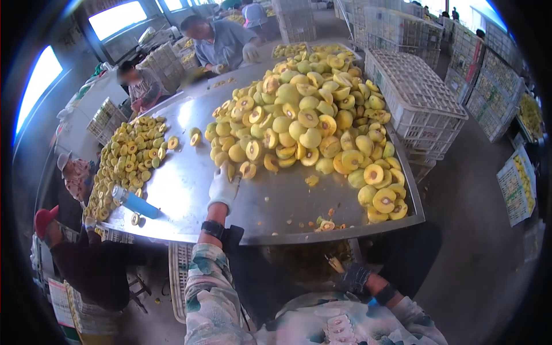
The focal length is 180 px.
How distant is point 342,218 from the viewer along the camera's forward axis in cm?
47.1

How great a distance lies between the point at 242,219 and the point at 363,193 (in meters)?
0.370

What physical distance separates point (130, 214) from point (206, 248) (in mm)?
716

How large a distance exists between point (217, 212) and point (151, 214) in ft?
1.443

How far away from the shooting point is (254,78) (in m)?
0.924

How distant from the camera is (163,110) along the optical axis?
3.643 feet

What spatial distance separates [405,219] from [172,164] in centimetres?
95.3

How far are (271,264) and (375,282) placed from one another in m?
0.374

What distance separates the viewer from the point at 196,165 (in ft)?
2.268

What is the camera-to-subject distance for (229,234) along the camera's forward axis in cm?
38.6

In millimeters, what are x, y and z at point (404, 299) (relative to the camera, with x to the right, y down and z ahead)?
(296, 291, 270)

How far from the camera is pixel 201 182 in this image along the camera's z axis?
64.5 centimetres

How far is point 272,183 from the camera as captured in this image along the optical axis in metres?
0.584

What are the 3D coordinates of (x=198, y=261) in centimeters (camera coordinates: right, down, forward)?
(-17.5, 17.5, 31.0)

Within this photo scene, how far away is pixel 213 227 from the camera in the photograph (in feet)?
1.219

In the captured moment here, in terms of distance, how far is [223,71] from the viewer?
3.402ft

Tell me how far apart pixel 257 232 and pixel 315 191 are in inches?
8.44

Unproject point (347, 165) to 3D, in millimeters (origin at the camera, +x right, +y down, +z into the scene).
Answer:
(185, -34, 477)
